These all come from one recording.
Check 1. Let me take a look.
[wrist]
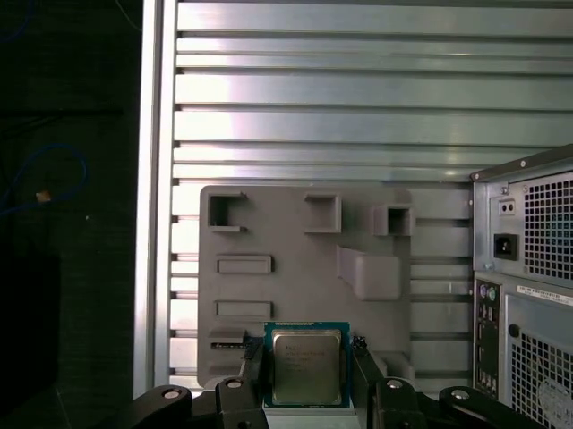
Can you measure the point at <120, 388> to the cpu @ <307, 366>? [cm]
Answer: 130.2
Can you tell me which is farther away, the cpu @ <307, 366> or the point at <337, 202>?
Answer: point at <337, 202>
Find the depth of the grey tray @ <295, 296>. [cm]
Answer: 36.3
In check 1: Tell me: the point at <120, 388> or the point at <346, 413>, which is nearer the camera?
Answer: point at <346, 413>
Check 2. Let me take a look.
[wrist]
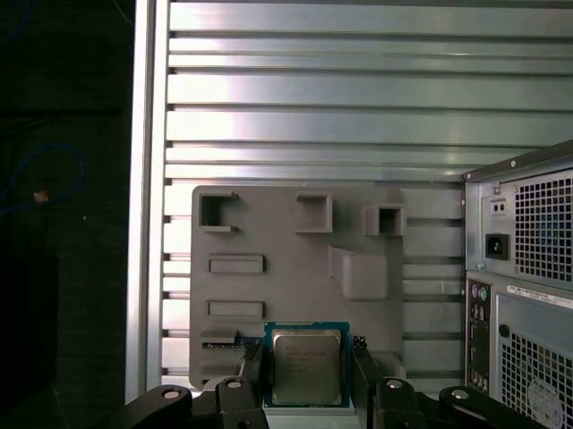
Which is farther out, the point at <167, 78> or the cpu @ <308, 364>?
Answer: point at <167, 78>
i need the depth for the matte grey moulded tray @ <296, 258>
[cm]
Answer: 36.4
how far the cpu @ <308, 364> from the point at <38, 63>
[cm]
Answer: 152.1
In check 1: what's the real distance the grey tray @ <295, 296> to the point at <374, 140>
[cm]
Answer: 18.3
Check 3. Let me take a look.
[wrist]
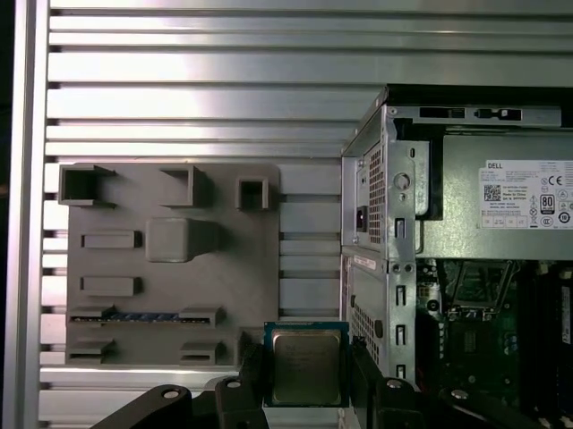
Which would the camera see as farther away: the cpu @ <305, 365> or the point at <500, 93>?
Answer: point at <500, 93>
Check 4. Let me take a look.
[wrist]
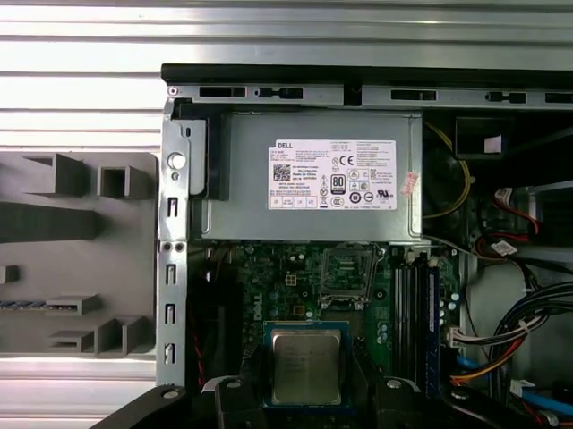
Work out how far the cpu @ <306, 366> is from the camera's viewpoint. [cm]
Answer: 14.9
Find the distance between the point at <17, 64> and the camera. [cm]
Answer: 37.7
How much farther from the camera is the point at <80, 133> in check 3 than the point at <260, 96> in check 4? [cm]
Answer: 17.0
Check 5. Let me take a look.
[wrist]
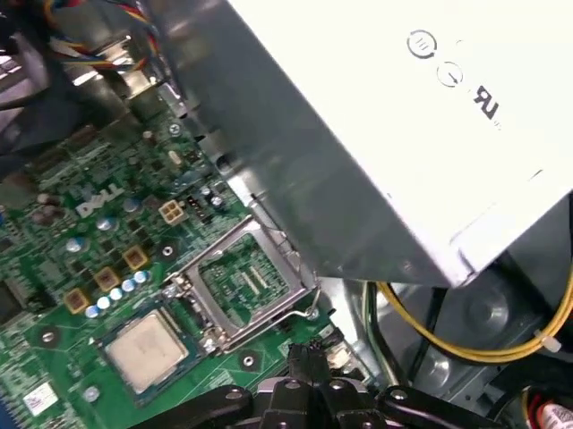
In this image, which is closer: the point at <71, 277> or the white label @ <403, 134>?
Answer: white label @ <403, 134>
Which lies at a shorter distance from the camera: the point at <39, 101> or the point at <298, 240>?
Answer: point at <39, 101>
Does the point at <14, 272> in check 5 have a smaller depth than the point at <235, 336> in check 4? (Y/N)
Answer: Y
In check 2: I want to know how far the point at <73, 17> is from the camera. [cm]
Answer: 123.6
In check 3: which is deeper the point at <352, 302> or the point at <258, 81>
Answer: point at <258, 81>
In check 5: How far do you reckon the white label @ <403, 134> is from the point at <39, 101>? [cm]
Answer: 13.8
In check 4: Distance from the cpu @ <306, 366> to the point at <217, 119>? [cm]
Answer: 14.2
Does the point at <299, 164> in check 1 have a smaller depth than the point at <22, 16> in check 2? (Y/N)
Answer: Y
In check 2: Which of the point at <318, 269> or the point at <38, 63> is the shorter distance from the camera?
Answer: point at <318, 269>
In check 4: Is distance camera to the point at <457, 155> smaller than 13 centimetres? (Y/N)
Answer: N
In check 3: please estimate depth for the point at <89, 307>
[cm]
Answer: 35.6
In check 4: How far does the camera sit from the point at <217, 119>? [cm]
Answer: 20.5
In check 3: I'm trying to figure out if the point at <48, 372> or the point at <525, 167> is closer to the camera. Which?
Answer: point at <525, 167>
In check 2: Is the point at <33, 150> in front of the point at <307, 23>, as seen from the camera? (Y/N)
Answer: N
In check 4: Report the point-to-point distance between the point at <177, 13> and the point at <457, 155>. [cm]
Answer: 33.1
